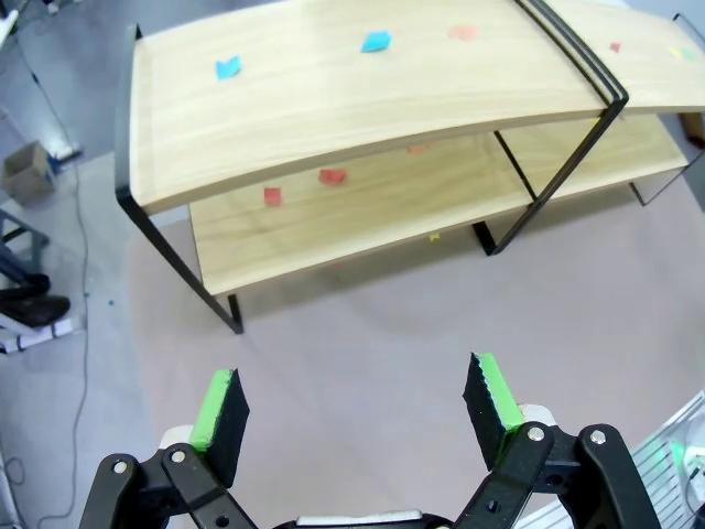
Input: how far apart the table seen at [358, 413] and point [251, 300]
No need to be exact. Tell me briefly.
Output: Taking depth into account, the table seen at [358, 413] and point [251, 300] are 22 cm apart.
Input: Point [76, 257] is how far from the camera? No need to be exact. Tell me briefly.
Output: The z-distance from the camera to point [76, 257] is 139 cm.
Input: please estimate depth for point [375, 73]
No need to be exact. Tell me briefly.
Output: Seen from the camera, point [375, 73] lies at a depth of 28 cm.
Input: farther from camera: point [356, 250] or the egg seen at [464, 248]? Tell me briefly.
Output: I can't tell, because I don't see any egg.
